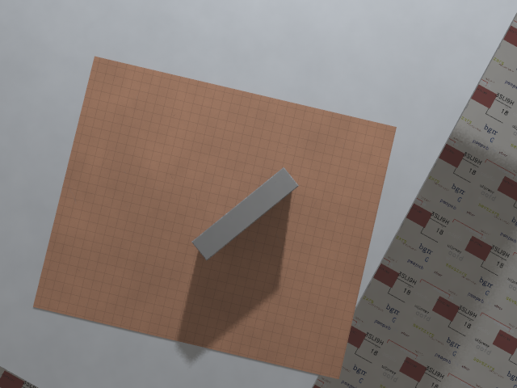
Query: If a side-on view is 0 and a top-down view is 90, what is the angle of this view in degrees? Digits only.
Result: 89
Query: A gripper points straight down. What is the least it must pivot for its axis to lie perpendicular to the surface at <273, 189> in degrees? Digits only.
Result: 0
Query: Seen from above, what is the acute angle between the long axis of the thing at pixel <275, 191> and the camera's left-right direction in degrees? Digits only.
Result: 39
